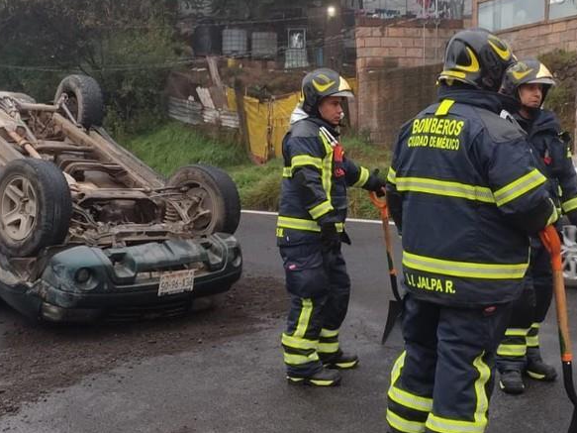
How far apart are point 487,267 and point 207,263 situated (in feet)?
10.5

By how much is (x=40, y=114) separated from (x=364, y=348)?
4.01 meters

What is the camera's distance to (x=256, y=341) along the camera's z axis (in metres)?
5.83

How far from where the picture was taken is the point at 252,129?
1945cm

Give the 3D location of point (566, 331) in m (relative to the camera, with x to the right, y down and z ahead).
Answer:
(1.17, 0.48, 3.71)

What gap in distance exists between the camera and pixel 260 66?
23.7m

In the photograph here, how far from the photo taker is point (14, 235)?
19.5 ft

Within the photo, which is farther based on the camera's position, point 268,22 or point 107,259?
point 268,22

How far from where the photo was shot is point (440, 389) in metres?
3.40

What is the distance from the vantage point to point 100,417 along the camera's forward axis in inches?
176

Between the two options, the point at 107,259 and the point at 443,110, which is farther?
the point at 107,259

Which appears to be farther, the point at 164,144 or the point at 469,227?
the point at 164,144

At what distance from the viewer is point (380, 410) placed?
4444mm

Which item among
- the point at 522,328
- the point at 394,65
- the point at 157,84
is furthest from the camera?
the point at 157,84

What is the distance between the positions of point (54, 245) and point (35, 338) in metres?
0.73

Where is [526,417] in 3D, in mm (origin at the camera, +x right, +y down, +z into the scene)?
(1165, 984, 4330)

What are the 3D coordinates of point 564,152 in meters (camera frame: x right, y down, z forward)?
(1.55, -0.36, 4.87)

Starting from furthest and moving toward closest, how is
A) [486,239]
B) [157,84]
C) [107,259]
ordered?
[157,84]
[107,259]
[486,239]

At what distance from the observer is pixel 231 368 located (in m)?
5.25

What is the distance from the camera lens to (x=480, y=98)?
3.45 metres

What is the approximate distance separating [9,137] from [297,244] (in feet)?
11.0

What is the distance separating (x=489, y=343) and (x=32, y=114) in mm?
5612

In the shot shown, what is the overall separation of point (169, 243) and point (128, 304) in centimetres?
55
